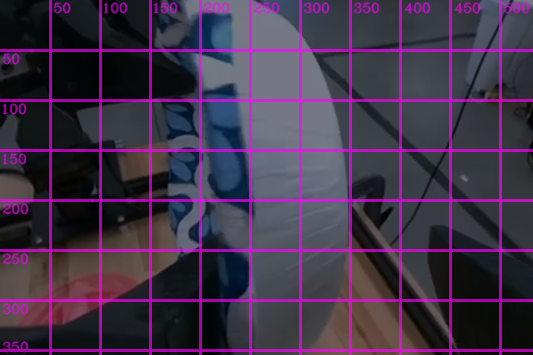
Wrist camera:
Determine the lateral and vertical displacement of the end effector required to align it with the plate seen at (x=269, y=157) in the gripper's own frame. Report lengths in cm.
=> 1.7 centimeters left, then 3.2 centimeters up.
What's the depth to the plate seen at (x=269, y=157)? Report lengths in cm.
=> 7.4 centimeters.
